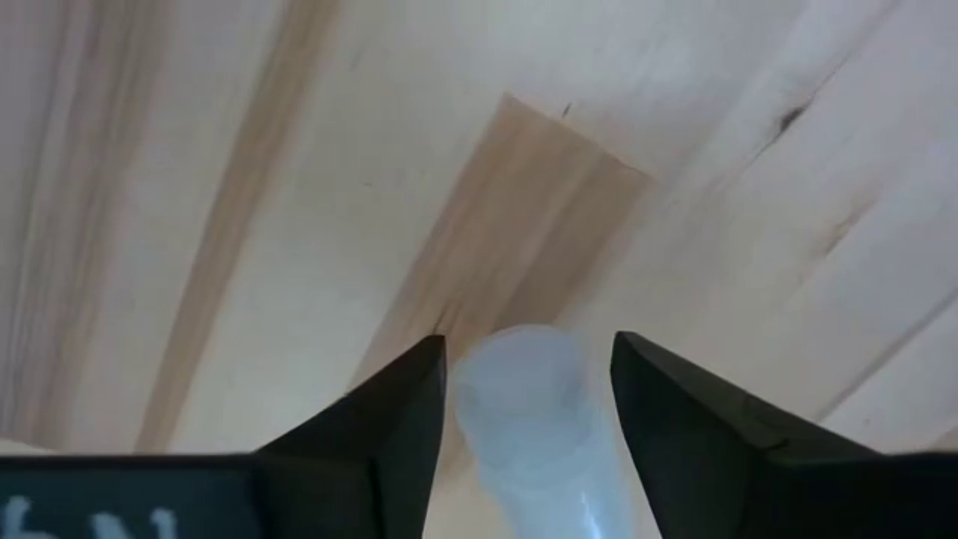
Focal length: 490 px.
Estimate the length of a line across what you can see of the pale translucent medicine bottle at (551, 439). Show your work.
True size: about 3.8 cm
Opposite edges: (478, 468), (608, 418)
Size in pixels = sqrt((608 - 478)^2 + (468 - 418)^2) = 139 px
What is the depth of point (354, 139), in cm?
10.0
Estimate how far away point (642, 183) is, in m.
0.11
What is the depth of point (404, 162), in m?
0.10
